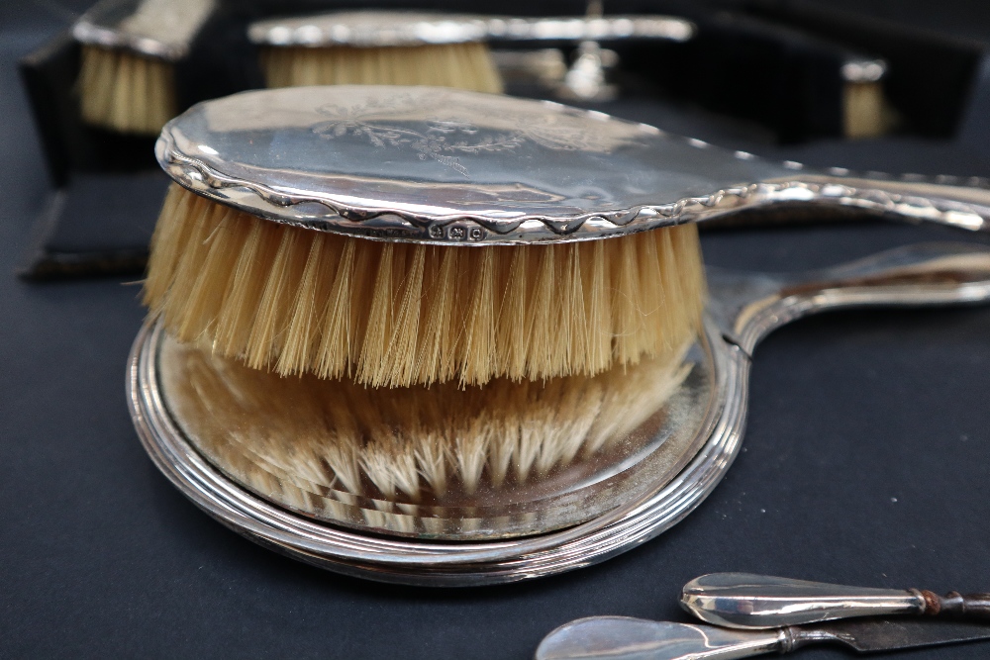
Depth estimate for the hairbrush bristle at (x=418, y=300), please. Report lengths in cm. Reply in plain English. Looks like 25.6 cm.
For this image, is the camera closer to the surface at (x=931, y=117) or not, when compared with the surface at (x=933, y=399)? no
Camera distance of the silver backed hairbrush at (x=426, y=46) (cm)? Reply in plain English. Around 45.2 cm.
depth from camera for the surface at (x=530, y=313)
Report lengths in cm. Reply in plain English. About 26.3 cm.
